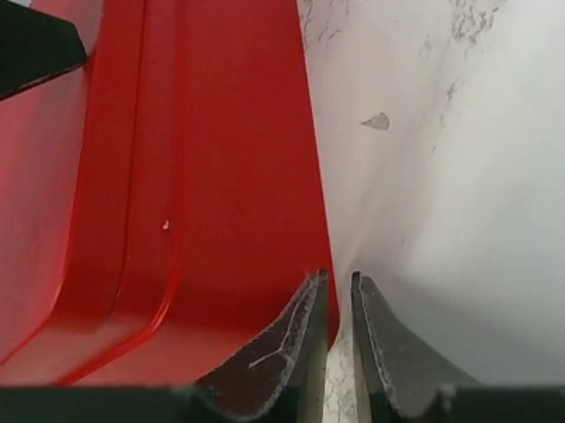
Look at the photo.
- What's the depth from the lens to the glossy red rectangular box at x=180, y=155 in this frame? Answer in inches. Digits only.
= 5.8
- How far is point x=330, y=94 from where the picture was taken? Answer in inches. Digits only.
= 7.7
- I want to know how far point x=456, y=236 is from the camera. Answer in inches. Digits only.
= 5.4
